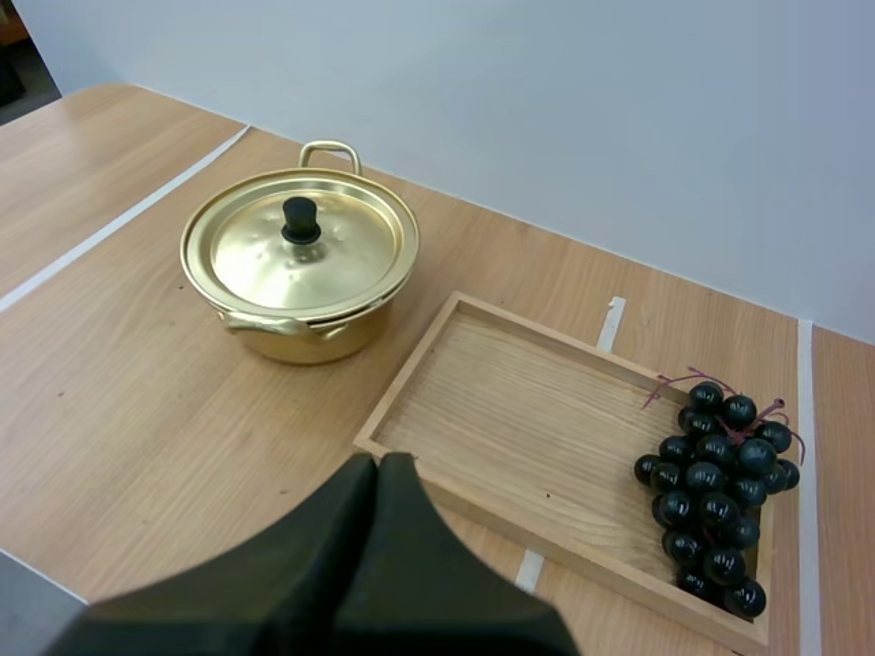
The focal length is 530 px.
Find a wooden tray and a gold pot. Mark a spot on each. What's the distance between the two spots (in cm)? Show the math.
Wooden tray: at (524, 424), depth: about 38.3 cm
Gold pot: at (302, 253), depth: about 37.7 cm
Difference across the image: about 19.9 cm
Depth difference = 38.3 - 37.7 = 0.6 cm
Total distance = sqrt(difference across the image^2 + depth difference^2) = sqrt(19.9^2 + 0.6^2) = 19.9 cm
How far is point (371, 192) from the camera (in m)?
0.435
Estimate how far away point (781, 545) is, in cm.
35.0
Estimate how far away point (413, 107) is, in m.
0.511
